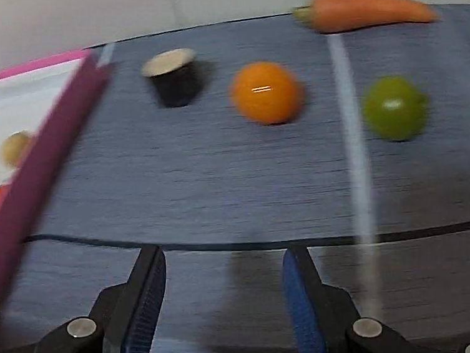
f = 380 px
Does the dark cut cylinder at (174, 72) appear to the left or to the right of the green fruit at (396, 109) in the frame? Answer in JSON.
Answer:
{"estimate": "left"}
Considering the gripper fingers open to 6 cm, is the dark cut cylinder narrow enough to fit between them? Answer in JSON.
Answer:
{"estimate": true}
